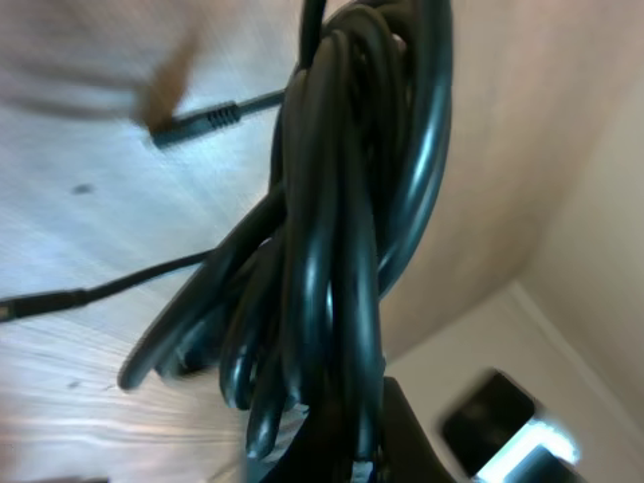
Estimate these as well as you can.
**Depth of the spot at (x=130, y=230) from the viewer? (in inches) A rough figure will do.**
It's about 10 inches away.

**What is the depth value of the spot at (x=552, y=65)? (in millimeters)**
I'd estimate 320 millimeters.

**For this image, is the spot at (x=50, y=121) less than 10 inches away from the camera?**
Yes

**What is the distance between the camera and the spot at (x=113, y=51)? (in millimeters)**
About 168 millimeters.

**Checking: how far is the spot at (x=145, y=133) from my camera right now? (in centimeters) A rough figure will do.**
It's roughly 20 centimeters from the lens.

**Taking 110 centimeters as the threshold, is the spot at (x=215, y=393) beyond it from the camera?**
No

